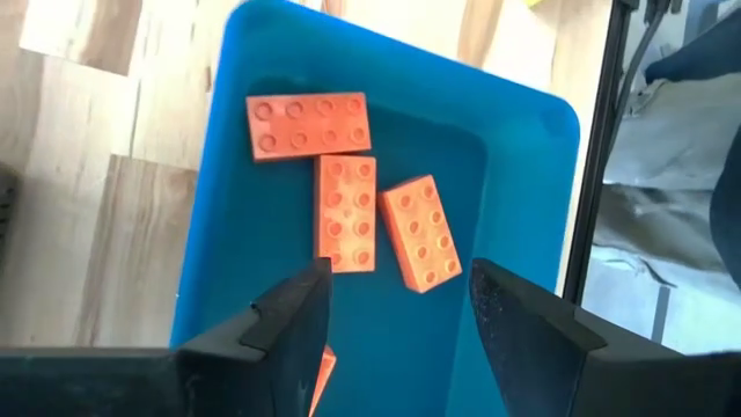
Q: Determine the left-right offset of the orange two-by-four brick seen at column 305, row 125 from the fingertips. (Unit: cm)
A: 4.6 centimeters to the left
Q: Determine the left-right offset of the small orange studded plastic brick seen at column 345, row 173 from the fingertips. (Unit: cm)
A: 2.5 centimeters to the left
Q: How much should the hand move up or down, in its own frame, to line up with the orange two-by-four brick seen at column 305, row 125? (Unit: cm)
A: 3.1 centimeters up
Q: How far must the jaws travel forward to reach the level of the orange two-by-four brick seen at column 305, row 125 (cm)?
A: About 10.5 centimeters
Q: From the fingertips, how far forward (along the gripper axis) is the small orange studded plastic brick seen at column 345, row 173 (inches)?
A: About 4.1 inches
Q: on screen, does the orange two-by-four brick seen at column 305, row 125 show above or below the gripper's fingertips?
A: Above
